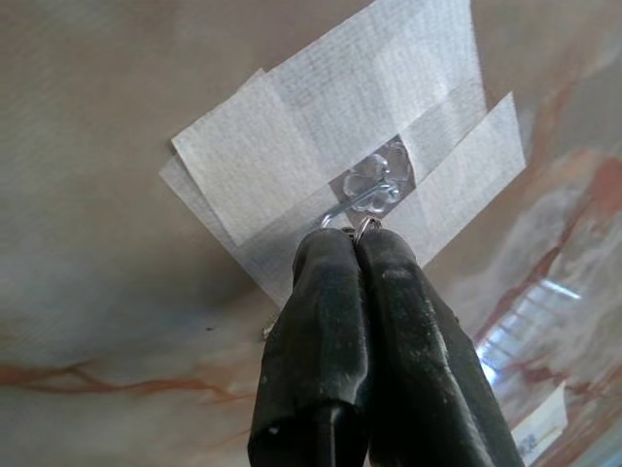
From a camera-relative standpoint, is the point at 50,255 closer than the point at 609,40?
Yes

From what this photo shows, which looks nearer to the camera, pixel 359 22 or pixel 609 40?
pixel 359 22

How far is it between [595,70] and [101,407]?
0.205 meters

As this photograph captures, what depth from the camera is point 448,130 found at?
0.417ft

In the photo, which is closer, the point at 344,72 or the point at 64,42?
the point at 64,42

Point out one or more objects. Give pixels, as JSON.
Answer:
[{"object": "thin metal key ring", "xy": [368, 225]}]

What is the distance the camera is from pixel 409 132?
121 millimetres

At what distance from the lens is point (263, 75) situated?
0.313 ft

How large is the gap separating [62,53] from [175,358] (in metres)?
0.083

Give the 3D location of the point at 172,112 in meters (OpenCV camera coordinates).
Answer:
(-0.031, -0.027, 0.090)

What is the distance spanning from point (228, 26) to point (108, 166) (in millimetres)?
42

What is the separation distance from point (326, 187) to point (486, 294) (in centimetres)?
10.5

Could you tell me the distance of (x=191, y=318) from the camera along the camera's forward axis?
11.3 centimetres

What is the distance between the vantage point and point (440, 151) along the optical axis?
0.129 m

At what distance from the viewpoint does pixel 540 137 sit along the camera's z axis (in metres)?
0.150

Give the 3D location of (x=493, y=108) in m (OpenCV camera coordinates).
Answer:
(0.063, -0.041, 0.132)

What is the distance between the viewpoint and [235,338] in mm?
123

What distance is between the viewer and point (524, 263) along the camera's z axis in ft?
0.592
